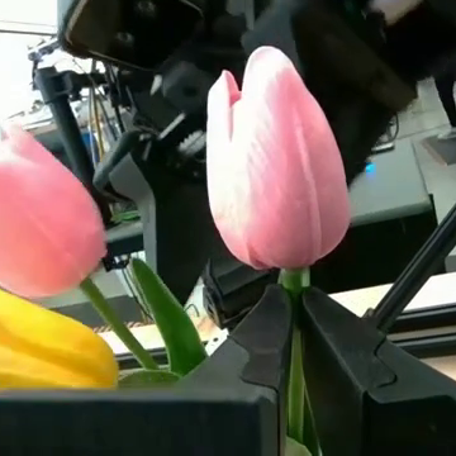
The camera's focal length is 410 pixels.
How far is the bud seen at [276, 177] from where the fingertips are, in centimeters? 3.7 cm.
